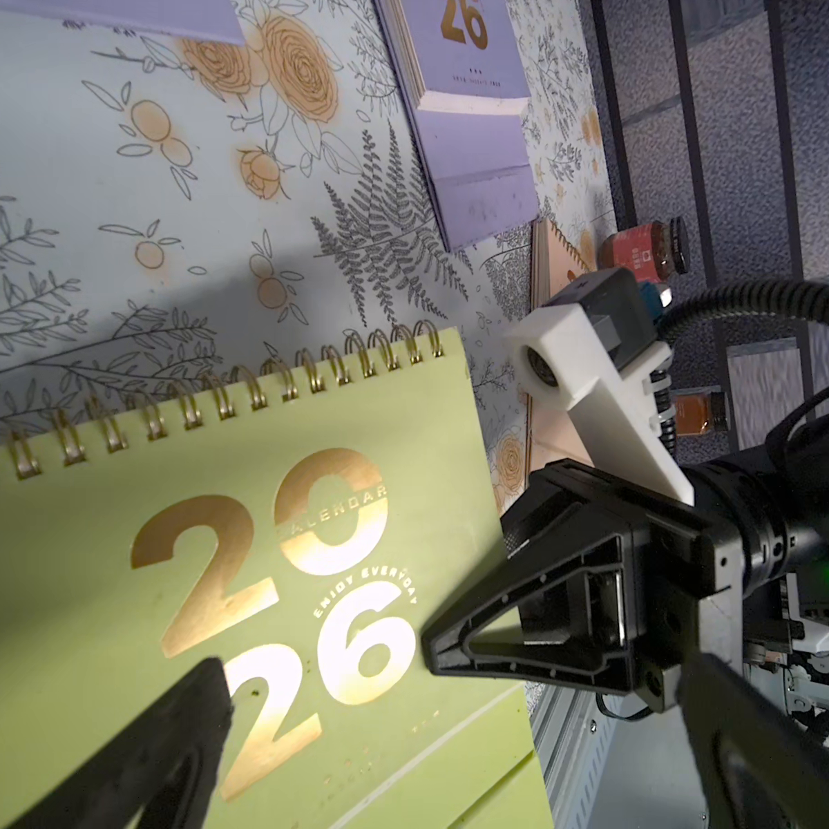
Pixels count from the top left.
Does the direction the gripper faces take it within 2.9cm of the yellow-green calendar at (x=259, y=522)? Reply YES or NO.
NO

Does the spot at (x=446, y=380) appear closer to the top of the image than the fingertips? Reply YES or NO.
YES

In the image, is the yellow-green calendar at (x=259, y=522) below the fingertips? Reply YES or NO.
NO

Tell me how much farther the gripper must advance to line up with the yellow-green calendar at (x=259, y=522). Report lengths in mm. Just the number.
38

